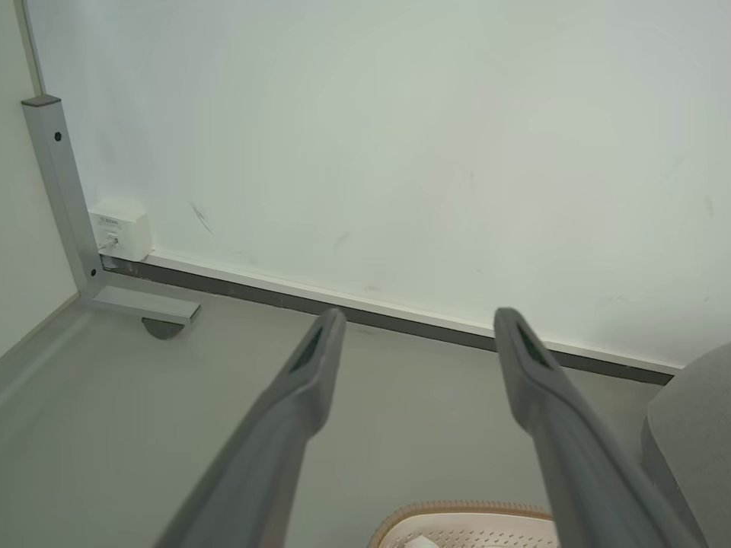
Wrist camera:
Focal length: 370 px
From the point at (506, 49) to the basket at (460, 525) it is 25in.
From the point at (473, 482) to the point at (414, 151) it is 22in.
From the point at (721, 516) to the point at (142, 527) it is 29in.
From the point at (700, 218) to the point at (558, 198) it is 11in.
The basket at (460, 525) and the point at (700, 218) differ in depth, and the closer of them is the basket at (460, 525).
